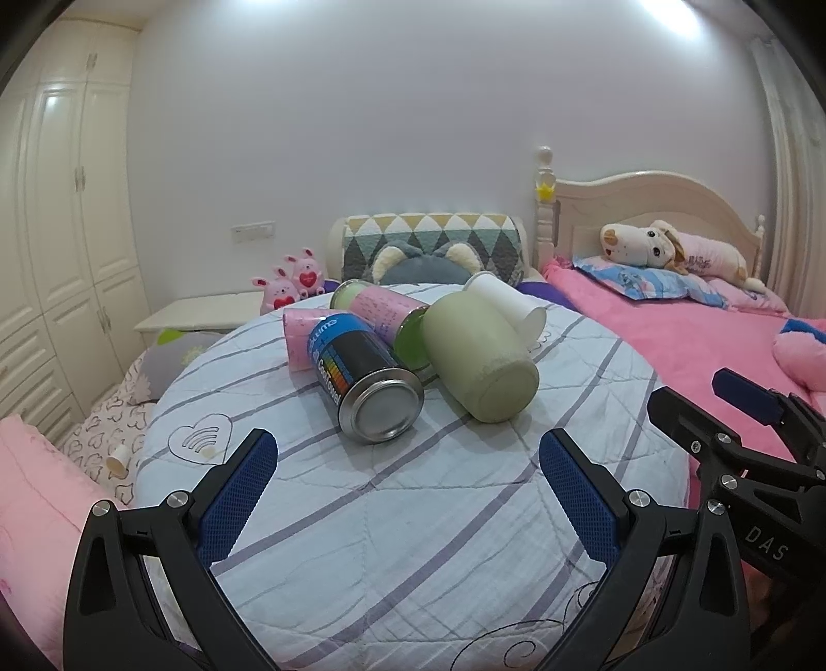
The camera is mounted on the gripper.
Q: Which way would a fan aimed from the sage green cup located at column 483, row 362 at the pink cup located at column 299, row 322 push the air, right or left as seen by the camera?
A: Left
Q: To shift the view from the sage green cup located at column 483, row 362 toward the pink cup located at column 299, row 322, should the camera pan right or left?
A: Left
